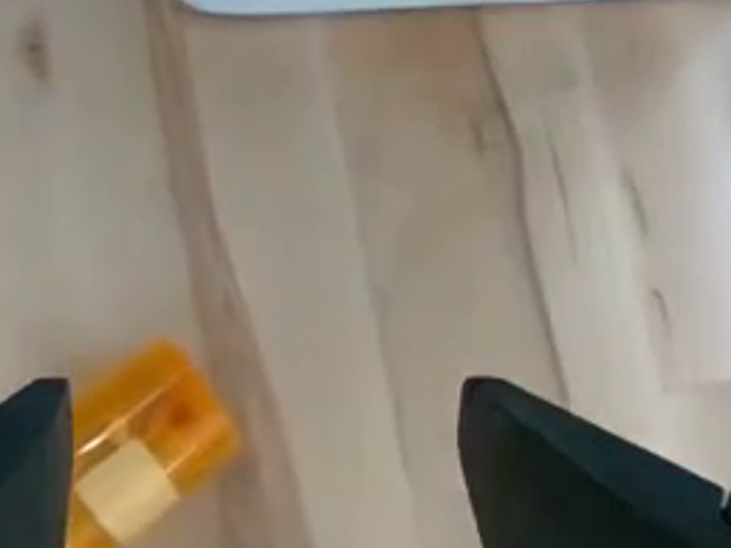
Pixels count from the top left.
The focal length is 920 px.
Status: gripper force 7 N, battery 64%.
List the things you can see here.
I can see a translucent orange object with a pale label, a wood-look surface, two dark gripper fingers, and the edge of a pale object at the top.
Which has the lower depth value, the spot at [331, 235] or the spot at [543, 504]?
the spot at [543, 504]
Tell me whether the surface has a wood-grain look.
Yes, the surface has a wood-grain look.
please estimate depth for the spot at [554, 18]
321mm
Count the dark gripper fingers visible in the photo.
There are two dark gripper fingers.
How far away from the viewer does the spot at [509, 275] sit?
304mm
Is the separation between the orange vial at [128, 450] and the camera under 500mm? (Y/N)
Y
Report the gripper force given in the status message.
The gripper force is 7 N.
